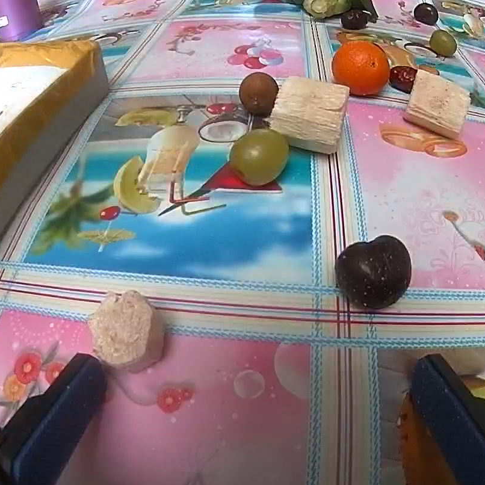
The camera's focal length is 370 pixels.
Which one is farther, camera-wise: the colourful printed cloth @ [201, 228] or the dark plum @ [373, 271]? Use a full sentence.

Of the two, the colourful printed cloth @ [201, 228] and the dark plum @ [373, 271], the farther is the colourful printed cloth.

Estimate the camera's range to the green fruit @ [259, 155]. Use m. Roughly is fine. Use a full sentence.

The camera sees the green fruit @ [259, 155] at a depth of 0.15 m.

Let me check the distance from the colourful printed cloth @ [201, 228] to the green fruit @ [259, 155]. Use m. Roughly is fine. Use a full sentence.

Measured point to point, the colourful printed cloth @ [201, 228] and the green fruit @ [259, 155] are 0.04 m apart.

